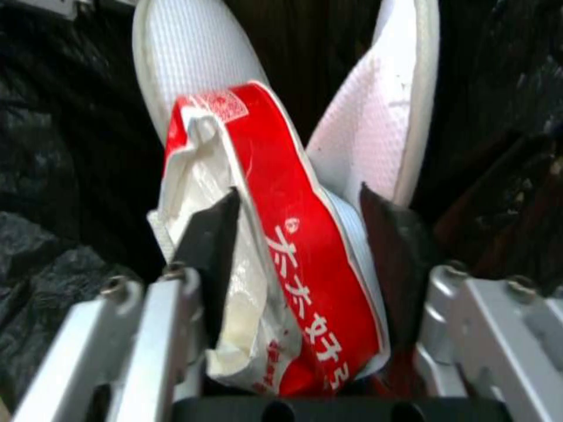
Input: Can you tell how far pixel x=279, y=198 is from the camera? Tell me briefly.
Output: Pixel x=279, y=198 lies at roughly 13.6 centimetres from the camera.
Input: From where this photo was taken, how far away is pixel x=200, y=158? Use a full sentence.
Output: Seen from the camera, pixel x=200, y=158 lies at a depth of 14.7 centimetres.
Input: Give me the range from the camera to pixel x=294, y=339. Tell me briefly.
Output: The camera sees pixel x=294, y=339 at a depth of 13.0 centimetres.
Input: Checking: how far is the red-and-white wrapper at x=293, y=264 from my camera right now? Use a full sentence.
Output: The camera's distance to the red-and-white wrapper at x=293, y=264 comes out to 13.0 centimetres.
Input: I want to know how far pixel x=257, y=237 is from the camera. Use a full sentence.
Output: In this image, the depth of pixel x=257, y=237 is roughly 12.6 centimetres.
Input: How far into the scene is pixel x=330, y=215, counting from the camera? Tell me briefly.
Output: Pixel x=330, y=215 has a depth from the camera of 13.3 centimetres.
